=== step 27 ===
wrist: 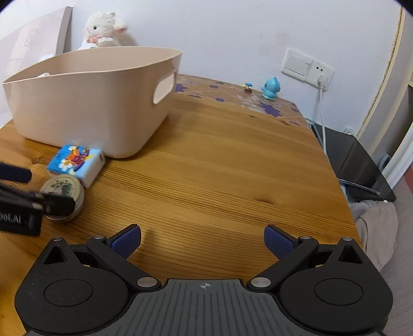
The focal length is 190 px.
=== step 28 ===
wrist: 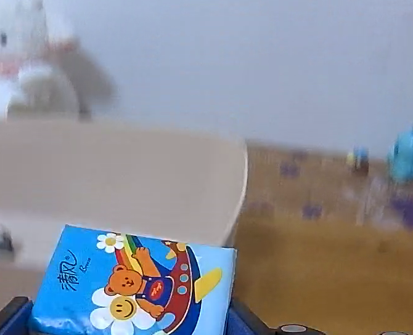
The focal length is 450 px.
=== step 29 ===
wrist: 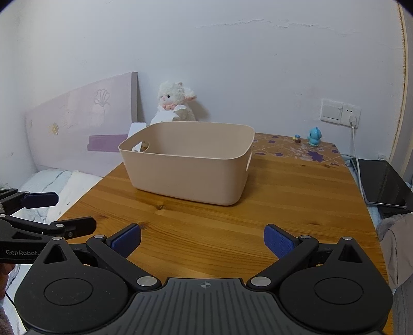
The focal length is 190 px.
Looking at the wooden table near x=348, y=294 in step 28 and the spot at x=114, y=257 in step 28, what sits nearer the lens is the spot at x=114, y=257 in step 28.
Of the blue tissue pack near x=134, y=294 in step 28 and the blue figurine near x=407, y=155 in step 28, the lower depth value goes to the blue tissue pack.
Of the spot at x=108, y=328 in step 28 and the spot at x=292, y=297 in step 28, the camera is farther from the spot at x=292, y=297 in step 28.
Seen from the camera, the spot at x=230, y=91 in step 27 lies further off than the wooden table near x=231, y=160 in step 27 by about 0.23 m.
